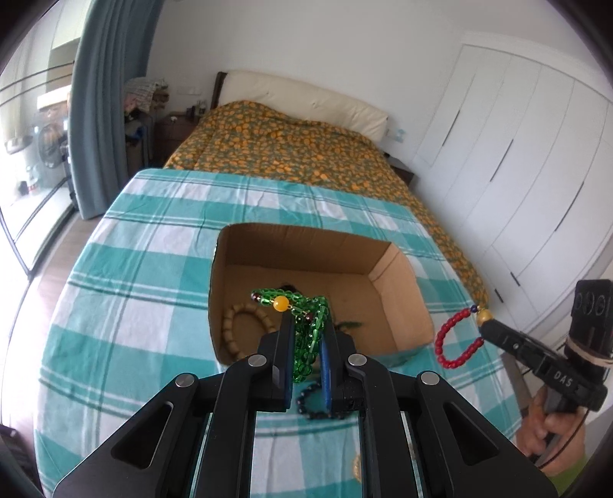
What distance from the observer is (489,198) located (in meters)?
1.598

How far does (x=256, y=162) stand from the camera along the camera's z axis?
53.95 inches

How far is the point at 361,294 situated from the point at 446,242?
3.948 ft

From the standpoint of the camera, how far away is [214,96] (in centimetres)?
172.0

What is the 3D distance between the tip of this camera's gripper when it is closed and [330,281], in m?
0.290

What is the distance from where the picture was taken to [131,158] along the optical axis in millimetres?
1484

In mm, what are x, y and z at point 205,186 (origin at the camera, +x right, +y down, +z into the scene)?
(-244, -166, 533)

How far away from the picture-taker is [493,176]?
1535 mm

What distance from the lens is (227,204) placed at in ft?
1.642

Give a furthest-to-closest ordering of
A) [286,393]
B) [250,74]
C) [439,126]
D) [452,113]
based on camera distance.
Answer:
[439,126] → [452,113] → [250,74] → [286,393]

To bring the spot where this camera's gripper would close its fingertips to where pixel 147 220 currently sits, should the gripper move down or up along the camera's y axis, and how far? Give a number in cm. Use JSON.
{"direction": "up", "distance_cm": 10.0}

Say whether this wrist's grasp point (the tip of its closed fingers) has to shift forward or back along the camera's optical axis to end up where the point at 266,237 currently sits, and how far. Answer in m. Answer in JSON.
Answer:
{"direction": "forward", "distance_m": 0.217}

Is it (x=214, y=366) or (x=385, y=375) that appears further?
(x=214, y=366)

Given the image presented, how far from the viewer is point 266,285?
0.369 metres

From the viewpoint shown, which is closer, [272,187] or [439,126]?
[272,187]

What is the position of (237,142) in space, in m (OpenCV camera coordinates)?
(-0.482, -0.801, 1.523)

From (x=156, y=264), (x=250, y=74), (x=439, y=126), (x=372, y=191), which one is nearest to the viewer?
(x=156, y=264)

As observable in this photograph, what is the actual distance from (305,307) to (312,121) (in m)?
2.171

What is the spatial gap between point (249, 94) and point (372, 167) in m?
1.273

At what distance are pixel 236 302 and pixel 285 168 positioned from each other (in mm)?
1229

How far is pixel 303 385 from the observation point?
0.893 feet

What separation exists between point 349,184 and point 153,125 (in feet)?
5.950

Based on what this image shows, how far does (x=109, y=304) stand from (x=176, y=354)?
13.4 cm

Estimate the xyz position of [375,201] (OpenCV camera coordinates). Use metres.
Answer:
(0.231, -0.170, 0.736)

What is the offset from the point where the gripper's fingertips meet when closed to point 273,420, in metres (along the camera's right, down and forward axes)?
(-0.037, 0.164, 0.100)

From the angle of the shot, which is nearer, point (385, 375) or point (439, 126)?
point (385, 375)

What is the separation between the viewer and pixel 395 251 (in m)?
0.396
